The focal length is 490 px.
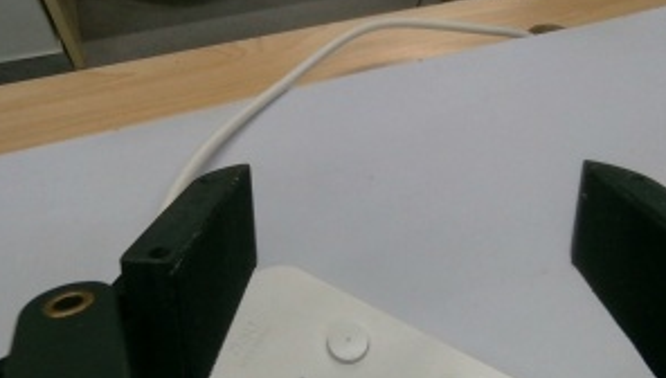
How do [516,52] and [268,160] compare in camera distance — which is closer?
[268,160]

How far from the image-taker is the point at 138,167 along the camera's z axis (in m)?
0.27

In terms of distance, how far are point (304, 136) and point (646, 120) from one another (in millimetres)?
218

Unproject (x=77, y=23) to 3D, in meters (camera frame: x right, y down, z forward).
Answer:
(-0.739, -0.481, 1.436)

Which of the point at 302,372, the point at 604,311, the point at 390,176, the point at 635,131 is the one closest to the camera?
the point at 302,372

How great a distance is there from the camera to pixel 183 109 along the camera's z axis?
326 millimetres

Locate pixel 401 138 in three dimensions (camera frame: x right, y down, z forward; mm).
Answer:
(40, -30, 282)

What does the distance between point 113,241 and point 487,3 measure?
0.36 metres

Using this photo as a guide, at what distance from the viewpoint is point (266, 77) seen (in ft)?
1.15

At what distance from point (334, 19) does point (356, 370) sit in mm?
1439

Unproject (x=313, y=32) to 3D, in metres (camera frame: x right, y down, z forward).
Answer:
(-0.015, -0.126, 0.389)

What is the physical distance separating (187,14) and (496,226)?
4.782 feet

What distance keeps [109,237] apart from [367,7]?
1.45 metres

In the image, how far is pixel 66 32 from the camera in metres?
1.25

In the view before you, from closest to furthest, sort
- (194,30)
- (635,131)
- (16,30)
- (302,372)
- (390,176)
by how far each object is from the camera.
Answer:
1. (302,372)
2. (390,176)
3. (635,131)
4. (16,30)
5. (194,30)

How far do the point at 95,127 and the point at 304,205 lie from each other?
156 millimetres

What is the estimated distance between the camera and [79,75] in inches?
13.67

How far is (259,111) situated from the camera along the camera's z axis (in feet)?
0.96

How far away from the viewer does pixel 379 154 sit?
0.27m

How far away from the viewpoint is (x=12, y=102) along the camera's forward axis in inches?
12.93

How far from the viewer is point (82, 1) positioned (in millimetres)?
1528

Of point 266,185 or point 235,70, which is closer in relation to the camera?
point 266,185

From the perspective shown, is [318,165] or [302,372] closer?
[302,372]
